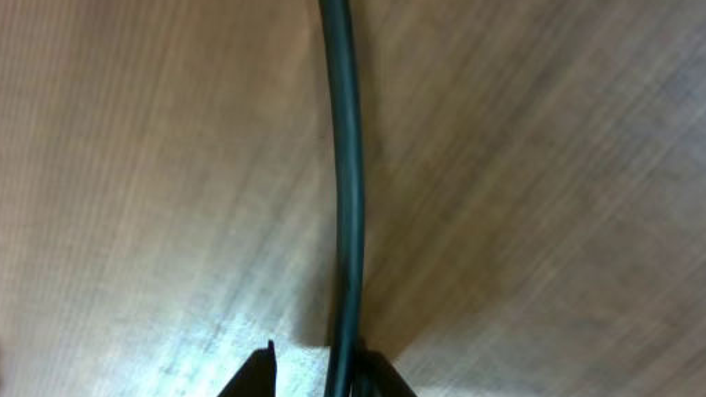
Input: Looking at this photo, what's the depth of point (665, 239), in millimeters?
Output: 81
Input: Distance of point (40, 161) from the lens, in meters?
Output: 0.109
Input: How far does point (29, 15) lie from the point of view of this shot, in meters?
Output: 0.100
